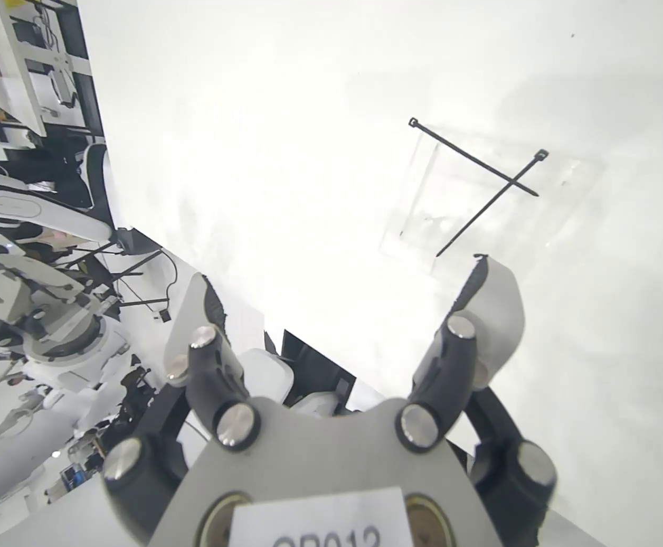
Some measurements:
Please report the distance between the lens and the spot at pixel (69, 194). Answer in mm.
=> Estimated at 1746 mm.
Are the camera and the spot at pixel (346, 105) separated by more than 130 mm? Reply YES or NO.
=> YES.
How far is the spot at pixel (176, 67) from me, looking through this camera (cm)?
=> Looks like 30.4 cm.
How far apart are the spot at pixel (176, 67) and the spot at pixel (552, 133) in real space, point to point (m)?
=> Looks like 0.426 m.
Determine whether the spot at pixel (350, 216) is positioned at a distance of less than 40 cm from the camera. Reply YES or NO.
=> YES.
